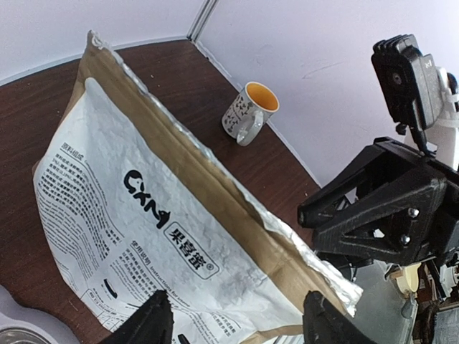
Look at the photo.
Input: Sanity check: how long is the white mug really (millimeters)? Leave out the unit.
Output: 140
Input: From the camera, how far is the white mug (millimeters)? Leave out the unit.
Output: 481
